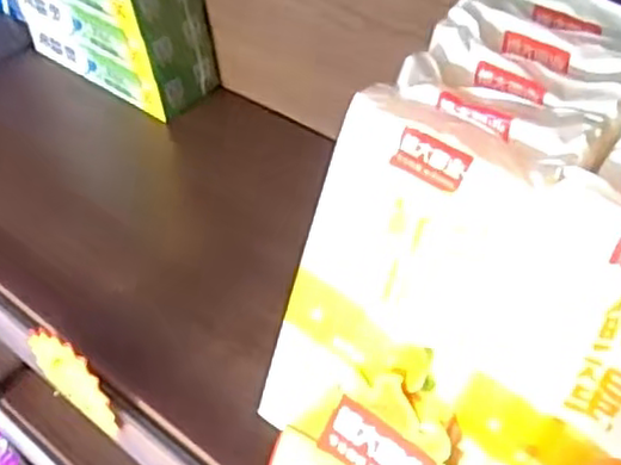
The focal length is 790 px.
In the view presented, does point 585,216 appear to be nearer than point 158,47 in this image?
Yes

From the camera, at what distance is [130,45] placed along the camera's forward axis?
72.8cm

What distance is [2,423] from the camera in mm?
1079

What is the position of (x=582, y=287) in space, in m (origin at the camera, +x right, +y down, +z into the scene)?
(0.137, 0.028, 0.395)

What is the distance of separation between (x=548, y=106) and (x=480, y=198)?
71 millimetres

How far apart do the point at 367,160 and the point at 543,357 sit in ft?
0.477

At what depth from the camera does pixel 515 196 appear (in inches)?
15.86

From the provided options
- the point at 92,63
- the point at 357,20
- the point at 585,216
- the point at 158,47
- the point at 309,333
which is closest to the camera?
the point at 585,216

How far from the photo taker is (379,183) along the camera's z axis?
44.8 cm

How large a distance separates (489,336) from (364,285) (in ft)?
0.262

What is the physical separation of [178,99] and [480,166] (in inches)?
17.16

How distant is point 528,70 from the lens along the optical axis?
0.450 metres

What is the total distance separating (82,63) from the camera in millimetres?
824

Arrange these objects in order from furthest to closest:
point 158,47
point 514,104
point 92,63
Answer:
point 92,63 > point 158,47 > point 514,104

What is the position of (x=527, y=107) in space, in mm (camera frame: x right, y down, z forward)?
(121, -70, 438)

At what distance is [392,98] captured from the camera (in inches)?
18.04

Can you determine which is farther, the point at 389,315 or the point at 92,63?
the point at 92,63

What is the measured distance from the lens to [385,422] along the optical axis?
0.470 metres

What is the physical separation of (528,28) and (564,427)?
0.767 feet

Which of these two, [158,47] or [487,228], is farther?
[158,47]

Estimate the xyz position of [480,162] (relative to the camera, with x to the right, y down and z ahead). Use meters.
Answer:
(0.089, -0.036, 0.411)

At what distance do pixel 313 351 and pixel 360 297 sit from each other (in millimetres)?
59

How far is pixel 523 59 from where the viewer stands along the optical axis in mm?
455
